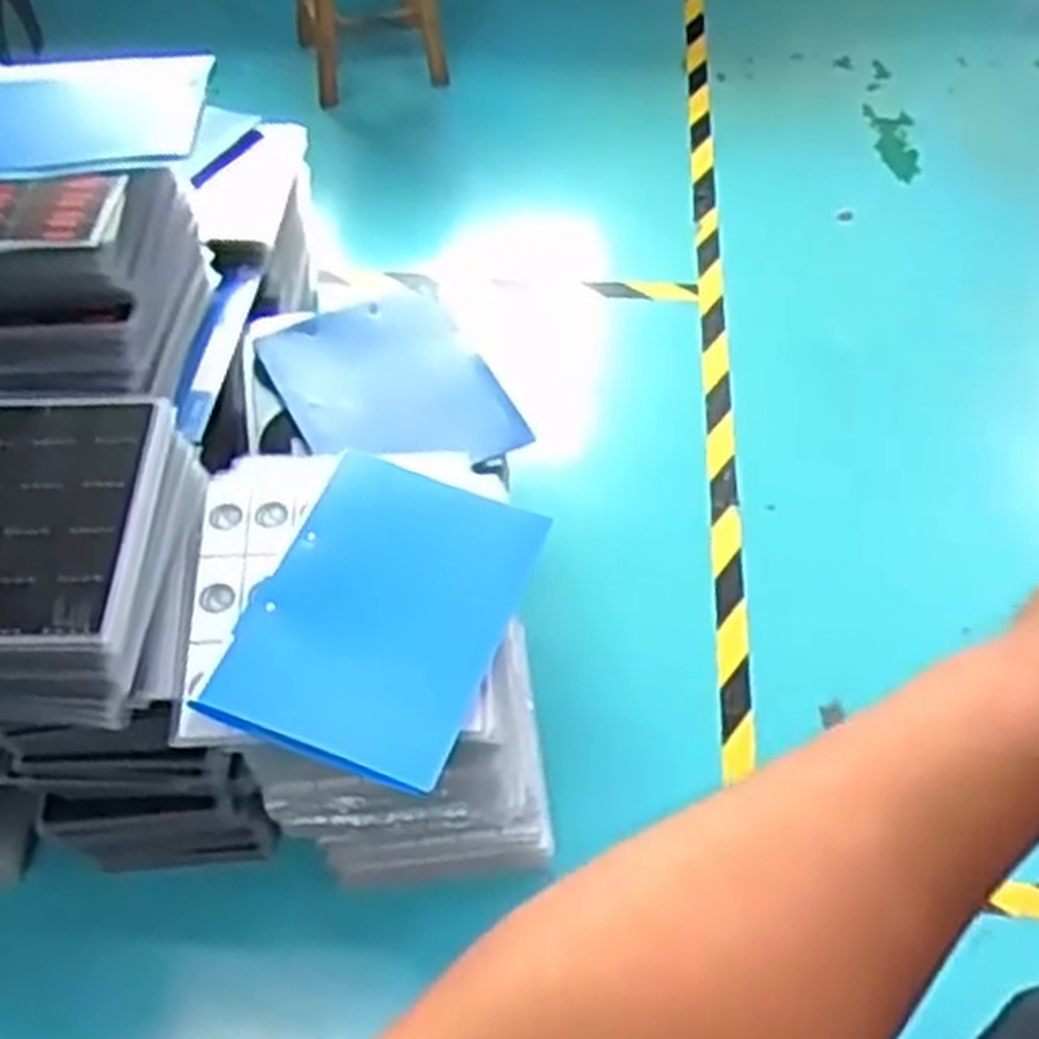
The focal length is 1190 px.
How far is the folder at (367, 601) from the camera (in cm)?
111.2
